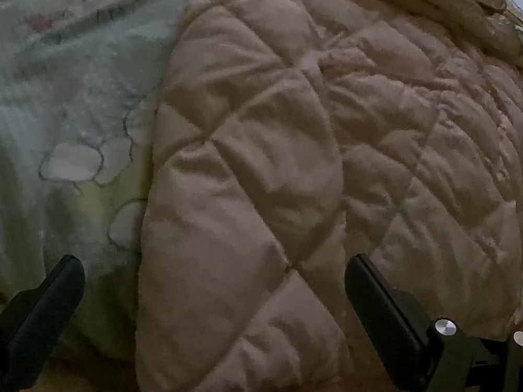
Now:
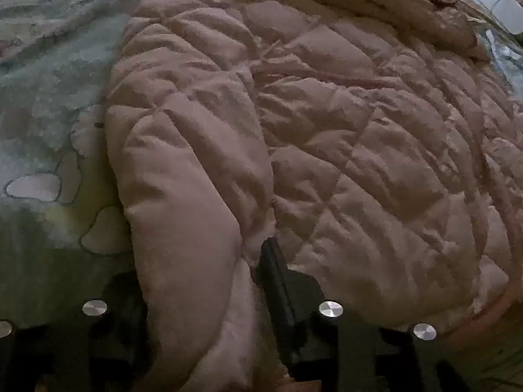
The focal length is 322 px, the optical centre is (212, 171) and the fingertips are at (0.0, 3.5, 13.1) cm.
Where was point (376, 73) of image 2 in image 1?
[436, 74]
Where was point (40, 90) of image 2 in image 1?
[95, 62]
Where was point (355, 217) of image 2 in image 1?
[424, 223]
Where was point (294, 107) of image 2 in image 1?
[367, 104]
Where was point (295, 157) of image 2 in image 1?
[368, 157]
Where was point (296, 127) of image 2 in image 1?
[370, 125]
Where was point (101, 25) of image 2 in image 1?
[159, 2]
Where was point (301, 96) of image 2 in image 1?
[372, 93]
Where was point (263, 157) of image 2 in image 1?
[333, 155]
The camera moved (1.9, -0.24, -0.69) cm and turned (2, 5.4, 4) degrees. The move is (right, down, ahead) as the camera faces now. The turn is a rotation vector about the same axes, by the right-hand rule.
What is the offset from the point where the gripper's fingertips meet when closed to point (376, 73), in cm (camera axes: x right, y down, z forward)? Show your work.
Match in image 1: (436, 74)
Lens distortion: too large to triangulate
Depth ~ 22.1 cm
Right of the camera ~ 12.9 cm
Down from the camera ~ -7.8 cm
Offset = (right, down, depth) - fingertips = (12.9, -7.8, 22.1) - (0.0, 3.5, 13.1) = (12.9, -11.3, 9.0) cm
Between the fingers? no
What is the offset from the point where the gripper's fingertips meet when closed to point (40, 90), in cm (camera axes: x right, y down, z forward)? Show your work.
Match in image 1: (95, 62)
Lens distortion: too large to triangulate
Depth ~ 19.8 cm
Right of the camera ~ -12.1 cm
Down from the camera ~ -5.7 cm
Offset = (right, down, depth) - fingertips = (-12.1, -5.7, 19.8) - (0.0, 3.5, 13.1) = (-12.1, -9.2, 6.7) cm
Between the fingers? no
